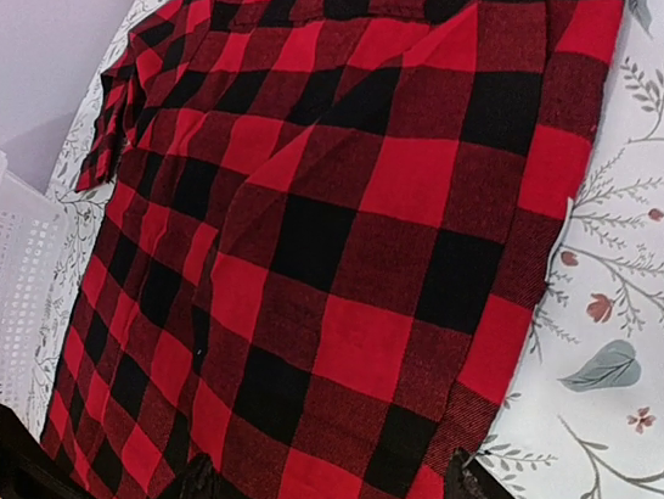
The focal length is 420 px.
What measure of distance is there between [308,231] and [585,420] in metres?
0.15

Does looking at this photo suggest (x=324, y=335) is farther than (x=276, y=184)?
No

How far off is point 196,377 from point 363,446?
0.386 ft

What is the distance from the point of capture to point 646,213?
0.14 metres

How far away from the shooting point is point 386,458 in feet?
0.53

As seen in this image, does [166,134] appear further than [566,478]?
Yes

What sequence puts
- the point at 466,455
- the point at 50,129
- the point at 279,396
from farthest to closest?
the point at 50,129, the point at 279,396, the point at 466,455

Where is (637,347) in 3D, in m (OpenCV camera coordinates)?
(0.121, 0.038, 0.130)

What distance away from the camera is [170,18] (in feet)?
1.24

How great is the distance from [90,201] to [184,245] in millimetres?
206

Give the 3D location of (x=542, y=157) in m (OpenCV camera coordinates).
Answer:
(0.086, -0.038, 0.152)

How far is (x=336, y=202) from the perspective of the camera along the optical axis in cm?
19.6

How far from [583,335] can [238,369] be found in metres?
0.17

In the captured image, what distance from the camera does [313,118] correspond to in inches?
9.42

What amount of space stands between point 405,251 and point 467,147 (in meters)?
0.05

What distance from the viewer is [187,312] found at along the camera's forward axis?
0.26 metres

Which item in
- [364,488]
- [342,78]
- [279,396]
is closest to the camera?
[364,488]

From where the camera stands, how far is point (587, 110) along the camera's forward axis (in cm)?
14.2

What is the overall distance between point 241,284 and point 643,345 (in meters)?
0.19

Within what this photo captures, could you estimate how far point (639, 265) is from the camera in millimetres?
137

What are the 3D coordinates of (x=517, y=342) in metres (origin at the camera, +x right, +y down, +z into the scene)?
(0.072, 0.035, 0.146)

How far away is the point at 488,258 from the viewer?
159 mm

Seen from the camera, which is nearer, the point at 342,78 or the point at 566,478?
the point at 566,478
